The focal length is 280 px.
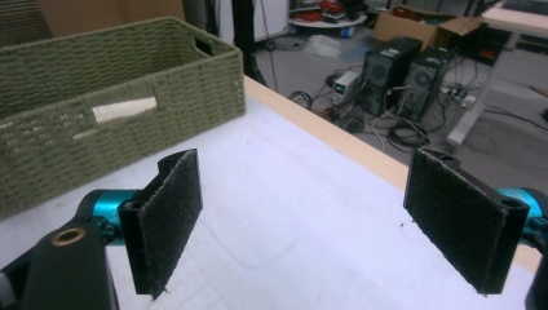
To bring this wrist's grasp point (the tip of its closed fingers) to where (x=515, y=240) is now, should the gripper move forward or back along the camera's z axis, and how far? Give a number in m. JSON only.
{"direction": "back", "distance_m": 0.051}

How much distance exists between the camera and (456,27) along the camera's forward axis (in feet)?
6.829

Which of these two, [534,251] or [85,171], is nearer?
[534,251]

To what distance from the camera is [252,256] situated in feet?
1.026

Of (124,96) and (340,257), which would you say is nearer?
(340,257)

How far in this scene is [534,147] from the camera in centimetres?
149.6

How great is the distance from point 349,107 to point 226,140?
1.370 meters

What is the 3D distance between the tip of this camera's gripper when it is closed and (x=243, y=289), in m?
0.220

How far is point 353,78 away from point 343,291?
1631mm

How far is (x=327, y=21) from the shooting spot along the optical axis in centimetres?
270.8

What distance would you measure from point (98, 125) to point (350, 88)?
5.221 ft

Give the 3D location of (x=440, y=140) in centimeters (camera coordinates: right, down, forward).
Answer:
(91.6, -7.9, 154.0)

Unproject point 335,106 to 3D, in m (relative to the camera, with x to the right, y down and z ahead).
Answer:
(0.377, -0.293, 1.718)

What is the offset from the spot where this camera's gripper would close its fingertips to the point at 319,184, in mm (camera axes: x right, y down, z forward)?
(56, 35, 283)

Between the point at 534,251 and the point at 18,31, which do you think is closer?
the point at 534,251

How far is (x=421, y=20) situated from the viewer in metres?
2.343

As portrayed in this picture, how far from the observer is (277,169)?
417 mm

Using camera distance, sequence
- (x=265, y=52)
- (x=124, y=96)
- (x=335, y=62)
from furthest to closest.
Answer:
(x=265, y=52) > (x=335, y=62) > (x=124, y=96)

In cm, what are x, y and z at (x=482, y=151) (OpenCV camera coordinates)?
(110.3, -1.4, 147.1)

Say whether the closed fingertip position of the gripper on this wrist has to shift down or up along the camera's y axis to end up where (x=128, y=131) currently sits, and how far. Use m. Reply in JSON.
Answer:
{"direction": "up", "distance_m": 0.040}

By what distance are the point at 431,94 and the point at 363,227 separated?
152.7 centimetres

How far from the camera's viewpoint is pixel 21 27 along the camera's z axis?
2.423 meters

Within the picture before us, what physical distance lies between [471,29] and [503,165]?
49.49 inches

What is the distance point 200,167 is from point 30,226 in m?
0.215

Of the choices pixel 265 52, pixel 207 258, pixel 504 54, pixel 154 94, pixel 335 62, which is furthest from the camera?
pixel 265 52

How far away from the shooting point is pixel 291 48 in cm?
257.9

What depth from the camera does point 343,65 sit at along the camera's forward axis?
2.313m
